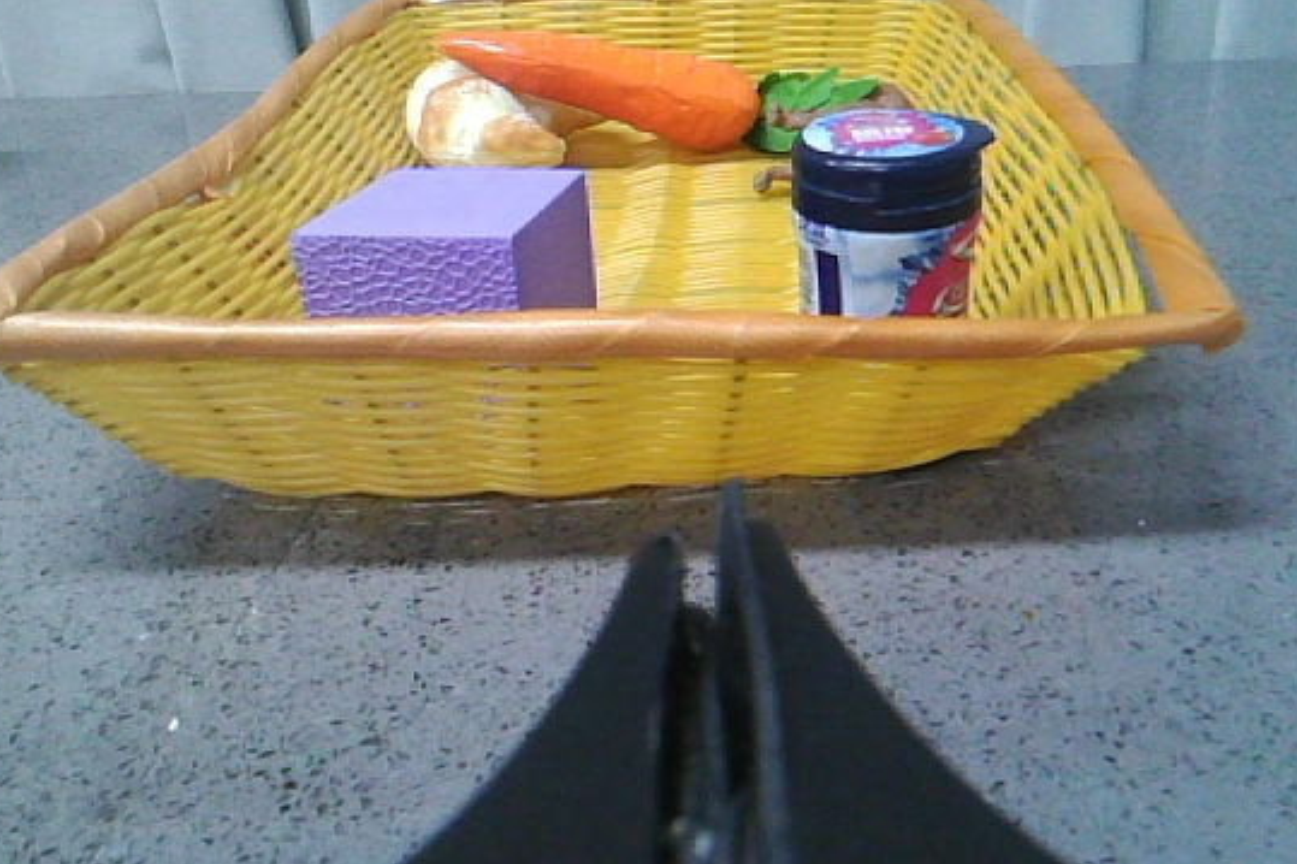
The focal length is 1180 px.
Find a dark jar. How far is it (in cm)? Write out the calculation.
Pixel: (889, 212)
Endpoints: (793, 202), (979, 225)
Apparent size = sqrt((979 - 793)**2 + (225 - 202)**2) = 187 px
Real size ~ 4.6 cm
Depth = focal length * real size / apparent size = 1180 * 4.6 / 187 = 29.0 cm
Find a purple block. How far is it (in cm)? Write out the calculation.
Pixel: (443, 246)
Endpoints: (292, 245), (590, 235)
Apparent size = sqrt((590 - 292)**2 + (245 - 235)**2) = 298 px
Real size ~ 8.0 cm
Depth = focal length * real size / apparent size = 1180 * 8.0 / 298 = 31.7 cm
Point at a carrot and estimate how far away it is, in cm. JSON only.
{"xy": [612, 92], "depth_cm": 50.9}
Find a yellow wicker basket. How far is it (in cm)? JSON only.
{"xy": [602, 383], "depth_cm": 25.9}
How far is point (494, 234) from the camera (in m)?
0.289
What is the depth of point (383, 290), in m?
0.299
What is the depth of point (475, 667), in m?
0.251
